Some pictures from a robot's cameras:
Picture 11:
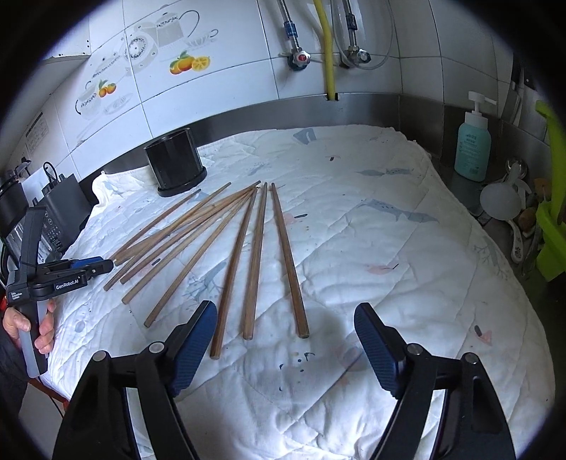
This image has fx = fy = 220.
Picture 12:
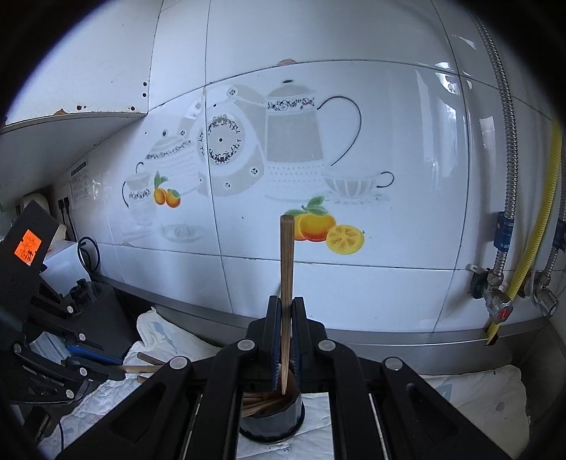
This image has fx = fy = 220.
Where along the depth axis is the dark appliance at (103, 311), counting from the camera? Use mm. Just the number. 312
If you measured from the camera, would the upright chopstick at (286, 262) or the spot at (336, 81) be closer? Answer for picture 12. upright chopstick at (286, 262)
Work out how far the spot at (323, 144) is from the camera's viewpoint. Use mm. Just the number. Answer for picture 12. 220
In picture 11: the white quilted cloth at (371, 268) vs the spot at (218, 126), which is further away spot at (218, 126)
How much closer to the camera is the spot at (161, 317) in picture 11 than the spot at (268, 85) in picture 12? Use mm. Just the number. 42
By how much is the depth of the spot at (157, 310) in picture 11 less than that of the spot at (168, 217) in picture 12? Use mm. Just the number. 151
